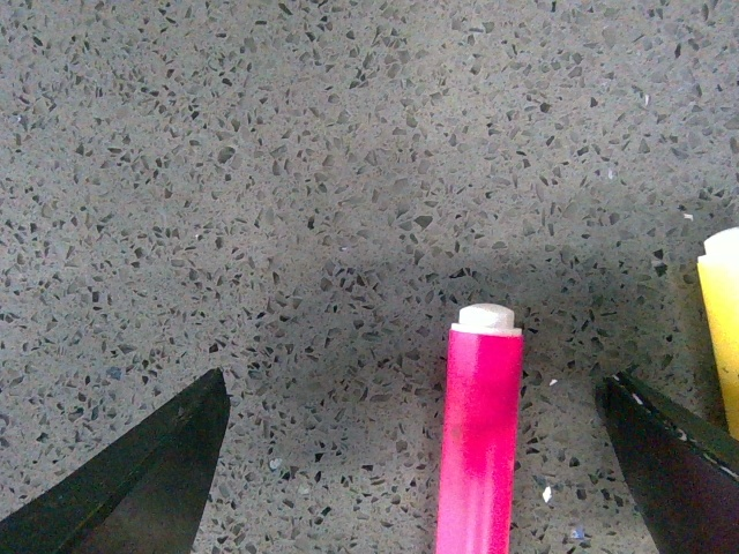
Input: what is distance between the surface at [684, 112] and the surface at [299, 148]
Measure in inches.
Output: 3.5 inches
Input: From where this photo was taken, how far away is the surface at [684, 112]? Measure in inches.
Output: 4.0 inches
Input: What's the depth to the surface at [299, 148]? Measure in inches.
Output: 4.5 inches
Input: Tell me the distance from the camera to the surface at [340, 157]. Measure in inches.
Output: 4.4 inches
Input: Find out if the surface at [192, 152] is farther than 10 inches from the camera
Reply YES or NO.
Output: NO
Input: How far does the camera sit from the surface at [404, 37]? Measure in inches.
Output: 4.4 inches
